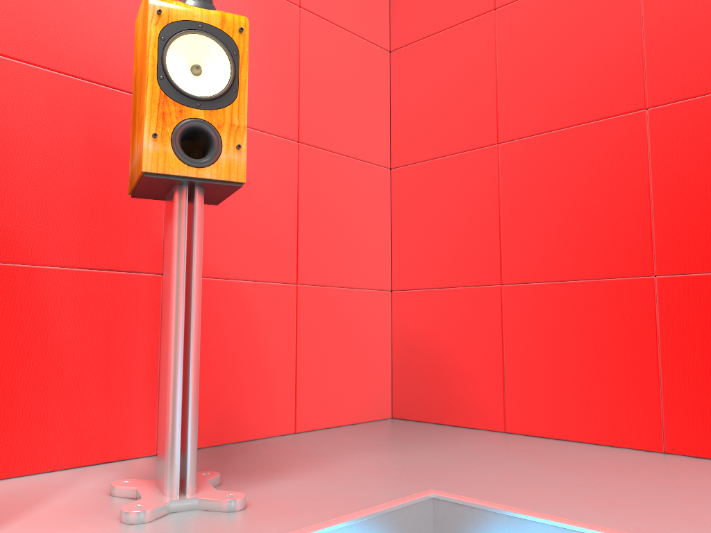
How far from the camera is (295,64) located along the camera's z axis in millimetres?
2175

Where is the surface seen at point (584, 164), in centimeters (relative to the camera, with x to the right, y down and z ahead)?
(73, -32, 195)

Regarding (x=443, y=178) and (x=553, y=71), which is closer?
(x=553, y=71)

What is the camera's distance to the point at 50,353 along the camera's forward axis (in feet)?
4.96

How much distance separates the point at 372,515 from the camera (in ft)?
3.80

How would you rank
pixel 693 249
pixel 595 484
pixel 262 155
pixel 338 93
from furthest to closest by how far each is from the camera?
pixel 338 93, pixel 262 155, pixel 693 249, pixel 595 484

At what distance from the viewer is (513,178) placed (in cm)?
212

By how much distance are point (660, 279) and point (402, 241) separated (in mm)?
977

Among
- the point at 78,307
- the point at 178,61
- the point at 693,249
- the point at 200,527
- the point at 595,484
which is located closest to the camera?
the point at 200,527

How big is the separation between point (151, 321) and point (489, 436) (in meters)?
1.12

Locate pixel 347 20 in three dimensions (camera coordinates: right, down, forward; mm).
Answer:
(-31, -955, 2390)

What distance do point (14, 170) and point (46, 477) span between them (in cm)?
73

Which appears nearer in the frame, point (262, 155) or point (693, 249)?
point (693, 249)

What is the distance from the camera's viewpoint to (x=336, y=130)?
2.30 metres

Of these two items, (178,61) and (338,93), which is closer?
(178,61)

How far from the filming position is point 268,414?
1981mm

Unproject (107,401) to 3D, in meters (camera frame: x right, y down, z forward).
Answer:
(-0.65, 0.35, 1.61)

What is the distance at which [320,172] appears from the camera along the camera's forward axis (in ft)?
7.31

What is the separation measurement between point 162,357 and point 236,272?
0.66 metres

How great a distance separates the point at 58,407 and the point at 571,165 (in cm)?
164

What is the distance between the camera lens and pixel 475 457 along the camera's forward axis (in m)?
1.67

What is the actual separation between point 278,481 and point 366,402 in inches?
36.9

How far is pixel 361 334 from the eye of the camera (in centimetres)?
232
